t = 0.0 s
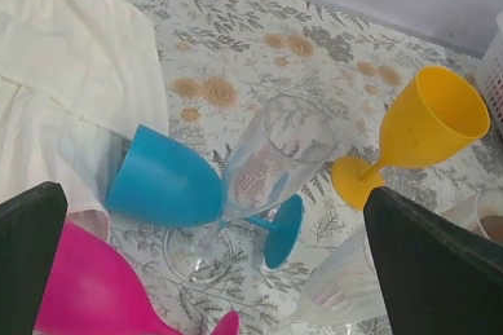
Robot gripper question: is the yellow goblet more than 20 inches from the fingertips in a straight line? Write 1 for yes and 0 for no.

0

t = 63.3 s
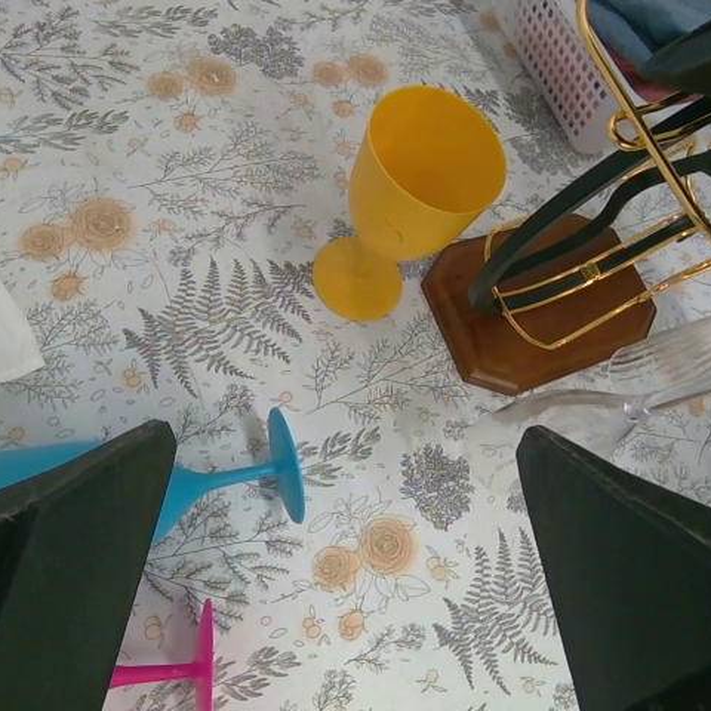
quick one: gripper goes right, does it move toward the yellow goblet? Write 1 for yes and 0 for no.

1

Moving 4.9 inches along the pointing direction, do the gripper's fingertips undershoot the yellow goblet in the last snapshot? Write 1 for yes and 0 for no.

1

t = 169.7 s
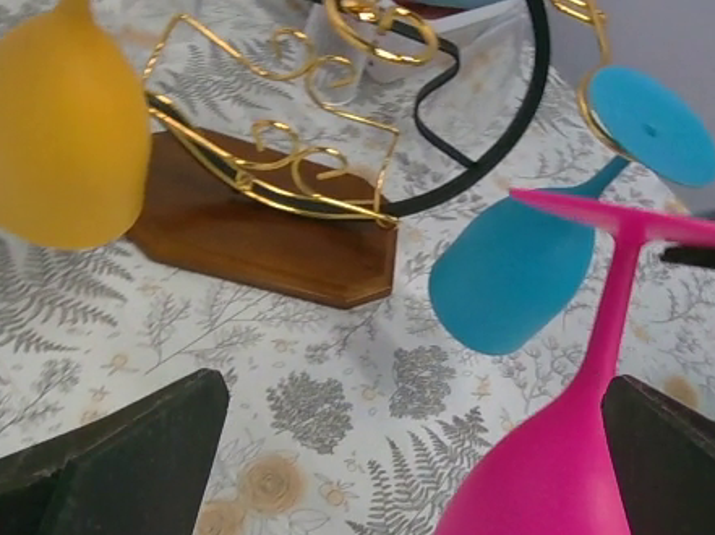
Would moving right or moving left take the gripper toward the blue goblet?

right

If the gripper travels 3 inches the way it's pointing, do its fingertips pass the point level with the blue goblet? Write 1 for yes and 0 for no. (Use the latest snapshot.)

0

